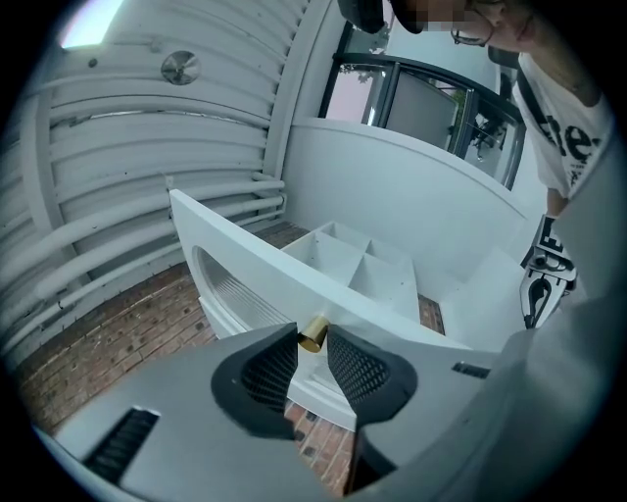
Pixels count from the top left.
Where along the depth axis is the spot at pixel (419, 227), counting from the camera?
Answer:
About 111.5 cm
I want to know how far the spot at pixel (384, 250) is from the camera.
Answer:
About 101.8 cm
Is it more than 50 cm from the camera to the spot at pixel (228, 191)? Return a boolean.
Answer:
True
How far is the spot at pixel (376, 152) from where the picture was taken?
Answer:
About 106.5 cm
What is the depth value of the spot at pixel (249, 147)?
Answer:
About 125.1 cm
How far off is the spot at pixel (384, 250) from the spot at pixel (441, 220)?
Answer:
About 60.8 cm
